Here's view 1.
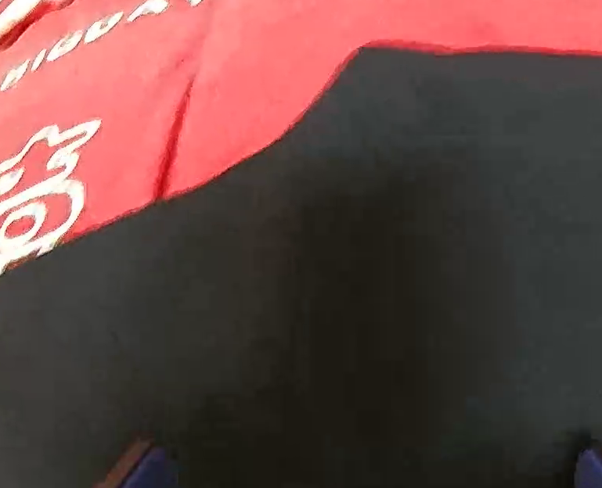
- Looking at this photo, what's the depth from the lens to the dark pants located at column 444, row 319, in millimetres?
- about 120 mm
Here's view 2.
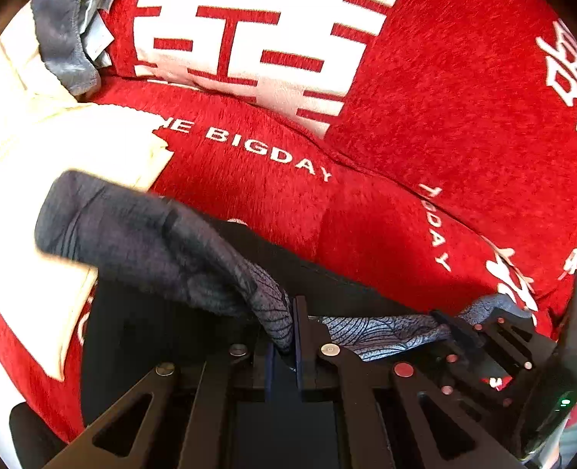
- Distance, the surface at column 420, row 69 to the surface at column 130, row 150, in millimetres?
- about 358 mm
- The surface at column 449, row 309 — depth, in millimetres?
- about 272 mm
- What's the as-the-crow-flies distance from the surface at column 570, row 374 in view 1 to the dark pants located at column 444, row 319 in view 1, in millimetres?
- about 36 mm
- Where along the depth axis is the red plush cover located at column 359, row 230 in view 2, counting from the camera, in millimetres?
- about 299 mm
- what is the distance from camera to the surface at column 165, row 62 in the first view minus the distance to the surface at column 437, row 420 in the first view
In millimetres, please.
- about 187 mm
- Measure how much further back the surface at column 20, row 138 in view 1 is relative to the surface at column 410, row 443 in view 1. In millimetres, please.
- about 176 mm
